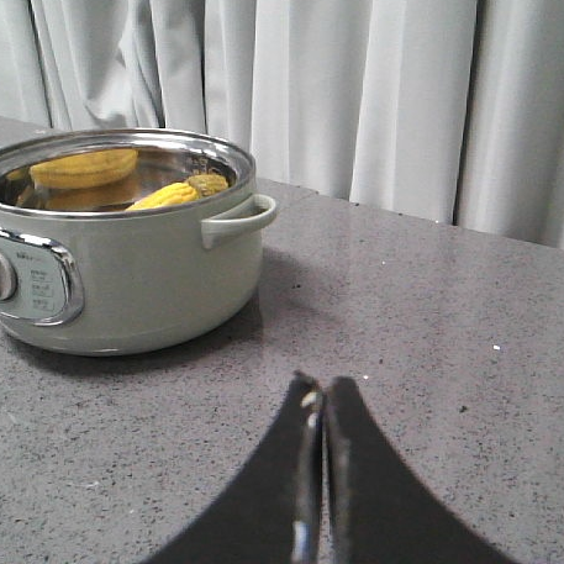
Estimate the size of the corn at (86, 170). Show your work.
True size ≈ 10.2 cm
Edge pixels: (31, 178), (136, 163)
Apparent size = √((136 - 31)² + (178 - 163)²) = 106 px
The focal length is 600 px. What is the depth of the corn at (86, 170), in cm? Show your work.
Depth = focal length × true size / apparent size = 600 × 10.2 / 106 = 57.7 cm
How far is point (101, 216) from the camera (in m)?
0.430
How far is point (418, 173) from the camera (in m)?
0.783
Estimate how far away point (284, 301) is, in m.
0.594
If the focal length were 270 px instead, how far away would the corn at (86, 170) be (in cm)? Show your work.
Depth = focal length × true size / apparent size = 270 × 10.2 / 106 = 26.0 cm
